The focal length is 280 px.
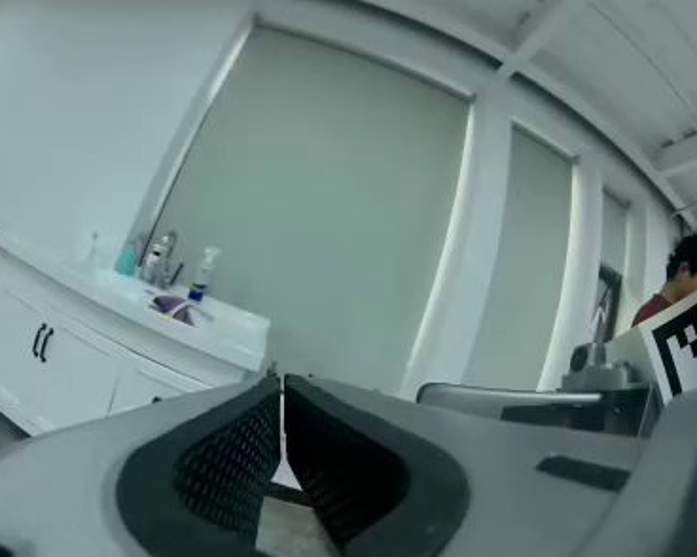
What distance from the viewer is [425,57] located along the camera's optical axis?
1548mm

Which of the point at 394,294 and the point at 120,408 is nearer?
the point at 120,408

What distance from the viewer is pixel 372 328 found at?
154.8 cm

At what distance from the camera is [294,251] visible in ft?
4.717

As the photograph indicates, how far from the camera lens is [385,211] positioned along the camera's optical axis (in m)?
1.574

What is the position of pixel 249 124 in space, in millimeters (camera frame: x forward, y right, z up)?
(1372, -524, 862)

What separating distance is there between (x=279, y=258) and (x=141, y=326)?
82.7cm

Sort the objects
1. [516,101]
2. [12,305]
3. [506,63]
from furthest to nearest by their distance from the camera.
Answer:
[516,101] → [506,63] → [12,305]

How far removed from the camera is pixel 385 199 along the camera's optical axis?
5.165 feet

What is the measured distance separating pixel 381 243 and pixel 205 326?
3.250 ft

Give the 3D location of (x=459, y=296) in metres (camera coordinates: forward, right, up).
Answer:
(1.502, 0.567, -0.098)

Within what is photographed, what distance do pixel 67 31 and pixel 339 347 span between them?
272.0 cm

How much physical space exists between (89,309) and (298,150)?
1.260 metres

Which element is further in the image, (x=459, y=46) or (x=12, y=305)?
(x=459, y=46)

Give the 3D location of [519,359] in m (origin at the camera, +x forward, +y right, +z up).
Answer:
(1.744, 1.068, -0.507)

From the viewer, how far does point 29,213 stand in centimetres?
87.0

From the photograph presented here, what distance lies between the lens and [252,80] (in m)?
1.377

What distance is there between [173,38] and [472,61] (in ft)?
6.283

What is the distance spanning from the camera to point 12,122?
0.784 metres

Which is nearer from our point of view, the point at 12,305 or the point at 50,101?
the point at 12,305

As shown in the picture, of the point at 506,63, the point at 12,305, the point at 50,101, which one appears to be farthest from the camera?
the point at 506,63

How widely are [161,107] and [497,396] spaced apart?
1650mm

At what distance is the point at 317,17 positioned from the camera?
135.8 cm
